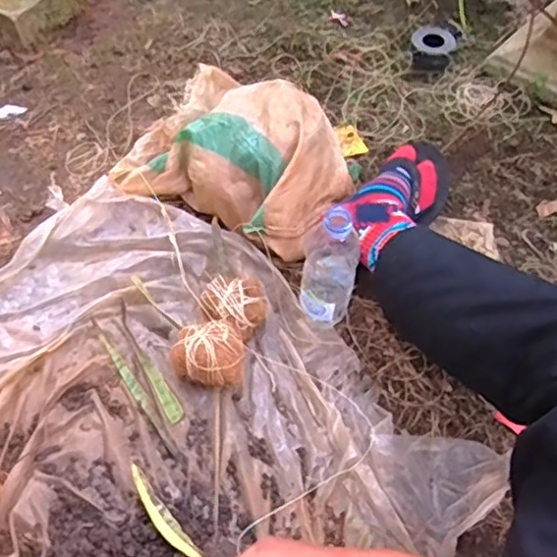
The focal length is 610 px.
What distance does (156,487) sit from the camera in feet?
2.418

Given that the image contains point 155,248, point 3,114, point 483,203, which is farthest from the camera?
point 3,114

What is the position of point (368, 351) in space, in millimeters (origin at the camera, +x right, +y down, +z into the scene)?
(126, 102, 849)

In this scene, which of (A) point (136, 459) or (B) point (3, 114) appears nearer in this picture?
(A) point (136, 459)

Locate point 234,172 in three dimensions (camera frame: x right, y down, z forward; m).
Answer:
(-0.064, -0.155, 0.909)

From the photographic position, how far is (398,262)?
76.4 cm

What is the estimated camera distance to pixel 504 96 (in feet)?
3.928

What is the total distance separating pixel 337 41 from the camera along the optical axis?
4.272 feet

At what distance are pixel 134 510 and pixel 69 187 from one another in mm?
557

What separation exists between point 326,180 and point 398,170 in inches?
4.31

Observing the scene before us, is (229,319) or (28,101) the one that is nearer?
(229,319)

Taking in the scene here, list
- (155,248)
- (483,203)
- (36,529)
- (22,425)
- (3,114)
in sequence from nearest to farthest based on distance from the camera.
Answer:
1. (36,529)
2. (22,425)
3. (155,248)
4. (483,203)
5. (3,114)

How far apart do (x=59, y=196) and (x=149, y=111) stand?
248 mm

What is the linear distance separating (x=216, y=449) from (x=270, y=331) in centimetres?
18.2

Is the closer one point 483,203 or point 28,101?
point 483,203

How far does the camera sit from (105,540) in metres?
0.683

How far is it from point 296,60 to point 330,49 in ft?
0.264

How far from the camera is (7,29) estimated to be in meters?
1.259

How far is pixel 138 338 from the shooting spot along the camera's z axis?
2.815ft

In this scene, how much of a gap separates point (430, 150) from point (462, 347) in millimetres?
460

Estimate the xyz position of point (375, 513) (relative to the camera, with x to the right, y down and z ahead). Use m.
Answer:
(0.114, 0.276, 0.706)

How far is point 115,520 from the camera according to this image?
709mm

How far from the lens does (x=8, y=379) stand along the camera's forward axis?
0.812m
